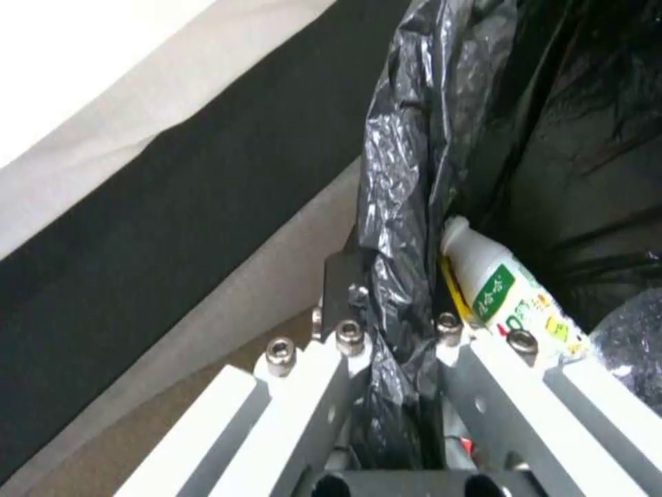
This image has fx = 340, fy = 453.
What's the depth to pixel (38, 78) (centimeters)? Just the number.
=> 9.8
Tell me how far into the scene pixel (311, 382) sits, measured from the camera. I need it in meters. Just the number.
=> 0.085
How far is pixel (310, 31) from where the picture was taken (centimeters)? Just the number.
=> 20.5
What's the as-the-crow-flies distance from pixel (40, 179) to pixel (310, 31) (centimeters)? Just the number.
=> 15.1
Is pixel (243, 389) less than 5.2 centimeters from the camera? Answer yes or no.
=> No.
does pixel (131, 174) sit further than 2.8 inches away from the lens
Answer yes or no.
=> Yes.
